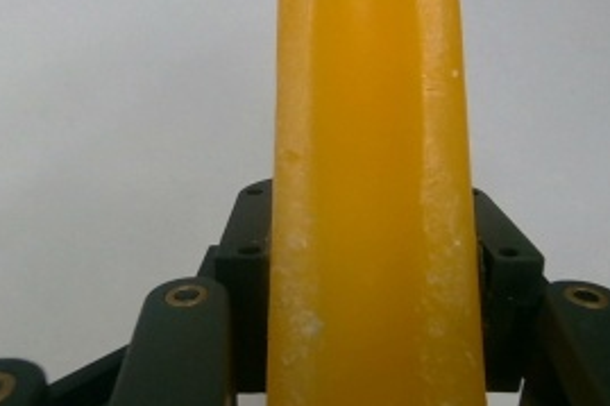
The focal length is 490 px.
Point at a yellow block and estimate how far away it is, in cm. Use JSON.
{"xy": [375, 379], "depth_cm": 7.1}
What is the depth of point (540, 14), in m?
0.27
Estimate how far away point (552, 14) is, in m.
0.27
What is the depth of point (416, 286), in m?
0.07
